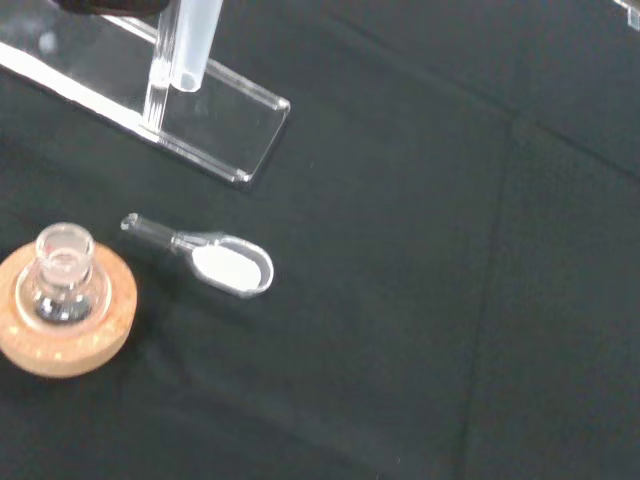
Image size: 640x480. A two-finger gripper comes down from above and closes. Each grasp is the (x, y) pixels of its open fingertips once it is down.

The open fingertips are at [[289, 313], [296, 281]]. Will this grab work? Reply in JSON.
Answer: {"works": false, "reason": "misses"}

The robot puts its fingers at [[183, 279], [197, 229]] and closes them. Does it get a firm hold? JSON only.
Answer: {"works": true}

